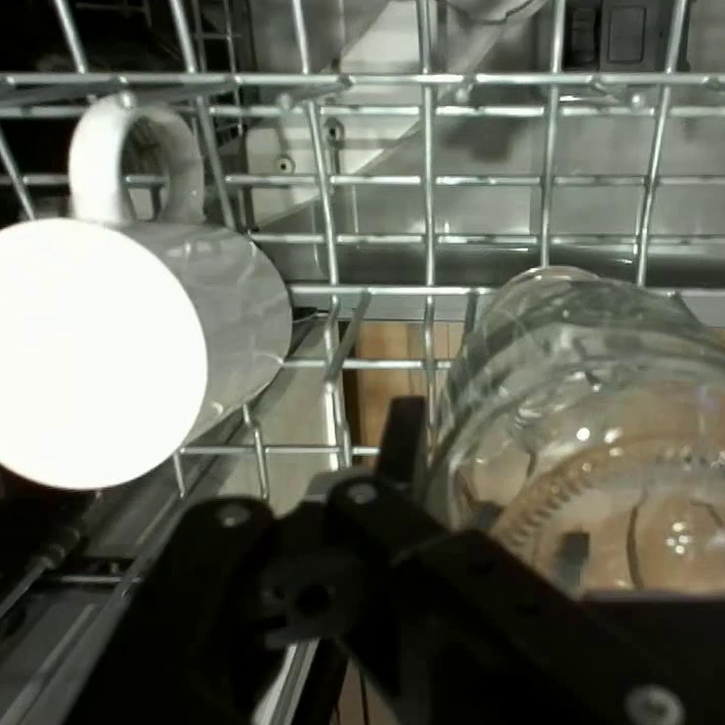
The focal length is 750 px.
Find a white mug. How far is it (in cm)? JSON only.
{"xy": [113, 317], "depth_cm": 21.8}
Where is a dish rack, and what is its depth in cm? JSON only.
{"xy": [40, 554], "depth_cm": 32.1}
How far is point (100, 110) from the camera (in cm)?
22.7
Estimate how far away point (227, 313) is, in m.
0.243
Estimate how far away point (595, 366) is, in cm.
15.4
